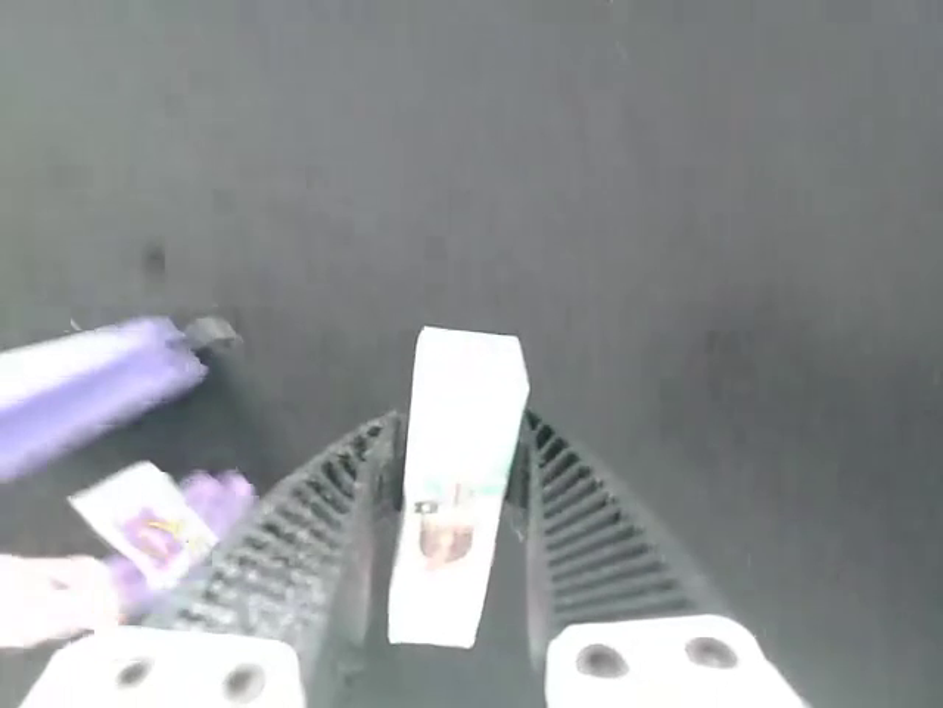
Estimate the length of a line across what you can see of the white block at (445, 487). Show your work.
True size ≈ 1.8 cm
Endpoints: (402, 483), (504, 494)
Size in the image = √((504 - 402)² + (494 - 483)²) = 103 px
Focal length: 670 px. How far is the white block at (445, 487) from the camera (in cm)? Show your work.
Distance from the camera = focal length · true size / size in the image = 670 · 1.8 / 103 = 11.7 cm
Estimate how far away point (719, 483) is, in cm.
22.8
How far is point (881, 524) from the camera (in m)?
0.218
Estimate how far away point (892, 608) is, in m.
0.212
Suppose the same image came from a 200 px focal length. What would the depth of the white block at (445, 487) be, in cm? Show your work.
Distance from the camera = focal length · true size / size in the image = 200 · 1.8 / 103 = 3.5 cm
